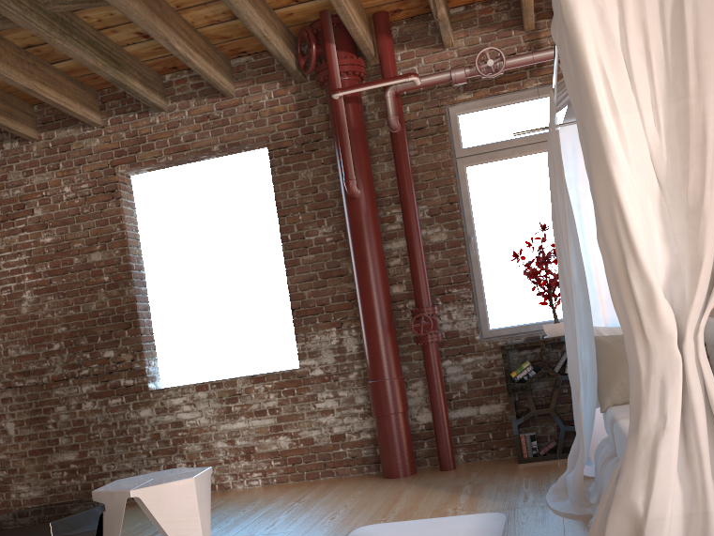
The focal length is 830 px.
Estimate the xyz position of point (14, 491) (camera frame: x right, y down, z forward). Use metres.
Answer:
(-2.89, 1.89, 6.94)

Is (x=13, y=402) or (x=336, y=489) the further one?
(x=13, y=402)

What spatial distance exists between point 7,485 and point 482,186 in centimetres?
466

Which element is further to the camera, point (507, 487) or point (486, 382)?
point (486, 382)

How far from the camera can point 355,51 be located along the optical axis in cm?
623

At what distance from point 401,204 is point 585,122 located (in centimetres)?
344

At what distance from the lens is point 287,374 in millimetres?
6451

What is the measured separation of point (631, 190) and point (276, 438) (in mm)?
4461

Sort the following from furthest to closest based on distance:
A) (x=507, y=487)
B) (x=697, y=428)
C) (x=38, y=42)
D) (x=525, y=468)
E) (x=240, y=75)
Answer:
1. (x=240, y=75)
2. (x=38, y=42)
3. (x=525, y=468)
4. (x=507, y=487)
5. (x=697, y=428)

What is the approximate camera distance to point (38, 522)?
134 inches

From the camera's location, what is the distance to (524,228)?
6.20 m

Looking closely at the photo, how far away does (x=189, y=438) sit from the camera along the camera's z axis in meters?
6.61

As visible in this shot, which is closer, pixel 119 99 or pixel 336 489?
pixel 336 489

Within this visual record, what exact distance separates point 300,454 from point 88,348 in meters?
2.00

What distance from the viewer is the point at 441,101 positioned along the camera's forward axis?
20.6ft

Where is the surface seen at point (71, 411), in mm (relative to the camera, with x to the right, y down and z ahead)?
(-2368, 1195, 6857)

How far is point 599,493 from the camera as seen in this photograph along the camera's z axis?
402cm

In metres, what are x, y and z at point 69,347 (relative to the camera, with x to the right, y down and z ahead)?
(-2.38, 0.66, 6.89)

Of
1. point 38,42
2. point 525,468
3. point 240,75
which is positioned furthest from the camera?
point 240,75

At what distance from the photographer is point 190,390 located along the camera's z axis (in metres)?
6.62

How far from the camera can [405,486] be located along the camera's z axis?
18.2 feet

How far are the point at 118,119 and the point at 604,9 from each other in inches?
200

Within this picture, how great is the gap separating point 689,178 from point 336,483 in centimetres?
416
